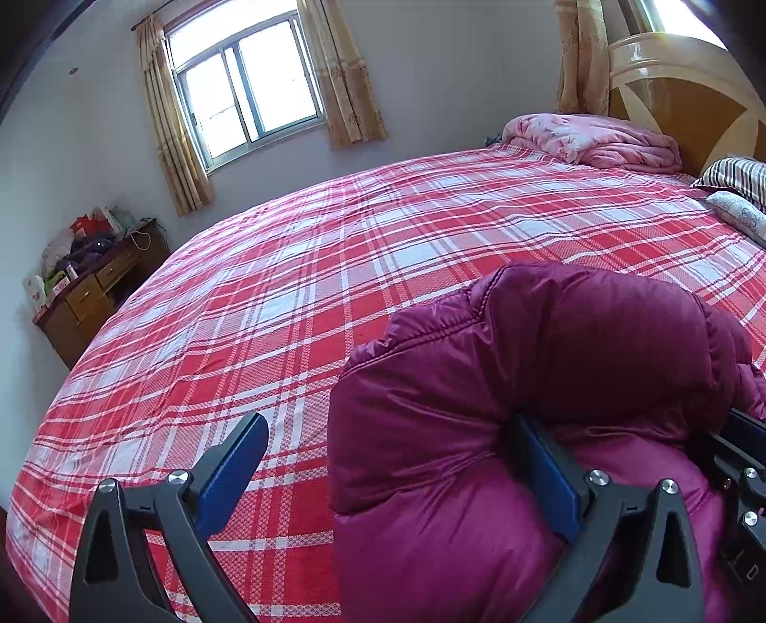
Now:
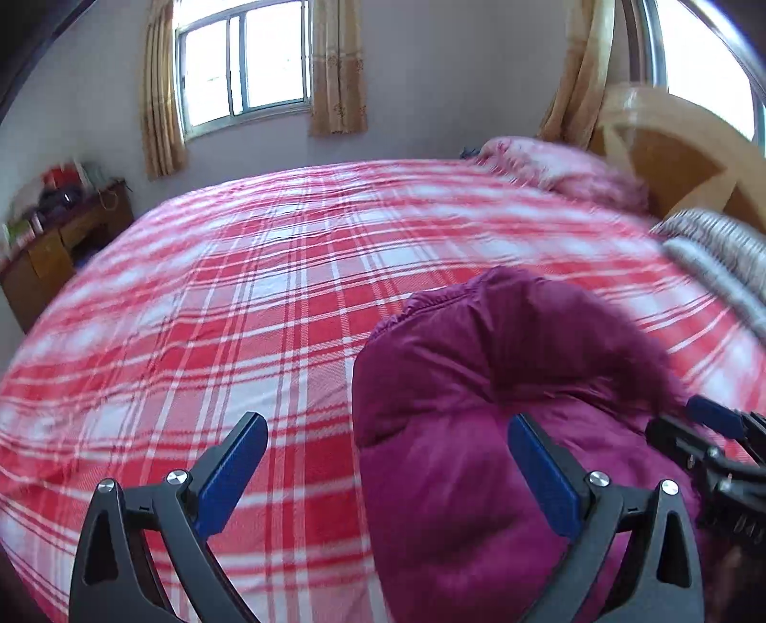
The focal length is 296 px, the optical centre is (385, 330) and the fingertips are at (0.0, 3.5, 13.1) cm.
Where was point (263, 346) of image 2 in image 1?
[262, 374]
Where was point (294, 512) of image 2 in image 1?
[275, 563]
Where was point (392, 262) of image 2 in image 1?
[407, 262]
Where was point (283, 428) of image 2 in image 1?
[273, 468]
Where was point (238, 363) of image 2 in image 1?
[237, 395]
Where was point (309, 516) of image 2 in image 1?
[292, 569]
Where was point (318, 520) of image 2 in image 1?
[302, 573]
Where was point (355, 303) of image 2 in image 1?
[363, 314]
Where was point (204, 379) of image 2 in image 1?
[204, 413]
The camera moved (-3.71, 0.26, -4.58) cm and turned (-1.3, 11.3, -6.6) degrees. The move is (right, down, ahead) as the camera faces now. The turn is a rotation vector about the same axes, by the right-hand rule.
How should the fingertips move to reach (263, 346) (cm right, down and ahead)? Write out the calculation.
Match in image 1: (262, 374)
Lens distortion: small
Without the rotation = (262, 374) rotated by (1.3, -11.3, 6.6) degrees = (182, 352)
Shift in x = 182 - 263 = -81 px
Pixels from centre = 182 - 385 = -203 px
Depth = (focal length · move right - pixels from centre · move ahead) / shift = (296 · (-3.71) - (-203) · (-4.58)) / (-81) = (-1098.16 - 929.74) / (-81) = -2027.9 / (-81) = 25.0 cm
Right of the camera ≈ -11.1 cm
Down from the camera ≈ 1.5 cm
Offset = (right, down, depth) - fingertips = (-11.1, 1.5, 25.0) - (0.0, 3.5, 13.1) = (-11.1, -2.0, 11.9) cm
Between the fingers? no
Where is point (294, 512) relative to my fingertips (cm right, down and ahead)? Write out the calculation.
Match in image 1: (275, 563)
Lens distortion: too large to triangulate
Depth ≈ 14.4 cm
Right of the camera ≈ -5.3 cm
Down from the camera ≈ 10.7 cm
Offset = (right, down, depth) - fingertips = (-5.3, 10.7, 14.4) - (0.0, 3.5, 13.1) = (-5.3, 7.2, 1.3) cm
Between the fingers? no
